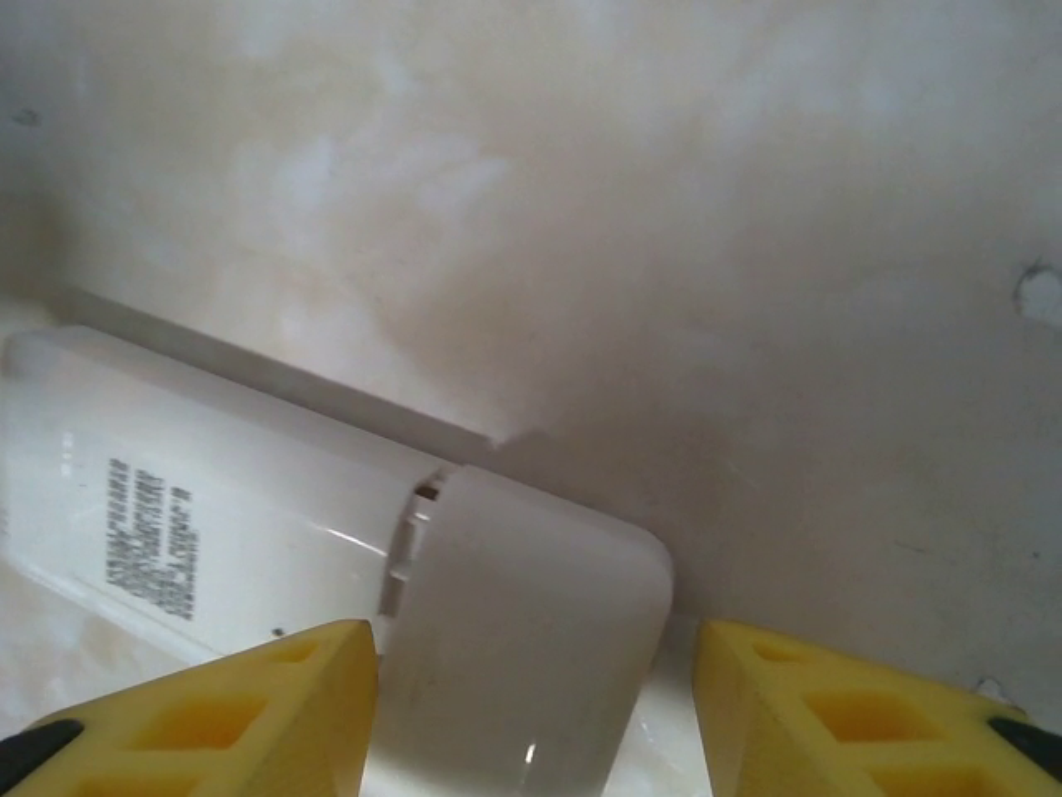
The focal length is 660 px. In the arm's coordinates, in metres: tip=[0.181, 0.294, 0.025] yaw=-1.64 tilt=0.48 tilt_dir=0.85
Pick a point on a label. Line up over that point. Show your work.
Label: at (153, 538)
Spot straight below the gripper: (535, 652)
Offset right in the picture: about -0.071 m
Offset up in the picture: about 0.009 m
Picture right, in the arm's axes = (cos(yaw), sin(yaw)) = (cos(-1.64), sin(-1.64)) = (-0.069, -0.998)
Picture up, in the arm's axes = (-sin(yaw), cos(yaw)) = (0.998, -0.069)
Move = offset right * picture right + offset up * picture up = -0.071 * (-0.069, -0.998) + 0.009 * (0.998, -0.069) = (0.014, 0.070) m
New position = tip + move = (0.181, 0.294) + (0.014, 0.070) = (0.195, 0.364) m
Length of the move = sqrt(0.014^2 + 0.070^2) = 0.071 m
Lined up already (within 0.02 m)? 0.071 >= 0.02, so no
